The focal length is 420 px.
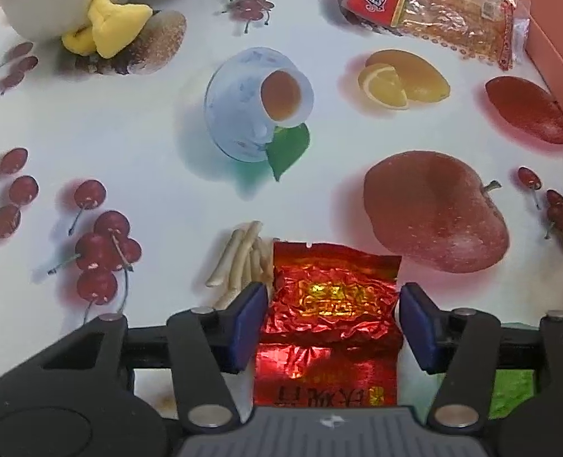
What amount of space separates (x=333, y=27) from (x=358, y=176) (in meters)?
0.161

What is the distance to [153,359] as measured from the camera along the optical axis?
0.302ft

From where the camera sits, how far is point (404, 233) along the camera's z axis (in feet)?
0.672

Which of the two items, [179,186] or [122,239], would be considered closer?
[122,239]

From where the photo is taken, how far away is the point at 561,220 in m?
0.220

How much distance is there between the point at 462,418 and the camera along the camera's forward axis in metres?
0.058

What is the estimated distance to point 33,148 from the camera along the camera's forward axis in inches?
8.37

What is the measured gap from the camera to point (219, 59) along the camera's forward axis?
276 millimetres

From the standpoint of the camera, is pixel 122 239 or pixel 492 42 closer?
pixel 122 239

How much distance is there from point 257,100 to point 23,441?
0.233 metres

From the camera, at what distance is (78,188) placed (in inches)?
7.89

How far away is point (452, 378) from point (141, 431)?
0.055m

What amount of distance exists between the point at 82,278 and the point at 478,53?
0.351m

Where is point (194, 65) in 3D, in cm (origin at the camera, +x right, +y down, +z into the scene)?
(-6.3, -11.2, 27.1)

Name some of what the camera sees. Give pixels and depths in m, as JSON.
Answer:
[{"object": "fruit-print tablecloth", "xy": [112, 124], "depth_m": 0.232}, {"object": "red foil packet", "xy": [333, 308], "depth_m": 0.152}]

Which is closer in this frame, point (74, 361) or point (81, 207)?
point (74, 361)

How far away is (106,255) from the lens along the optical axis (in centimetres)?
18.0

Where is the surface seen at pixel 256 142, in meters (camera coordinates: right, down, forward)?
(-0.014, -0.049, 0.233)
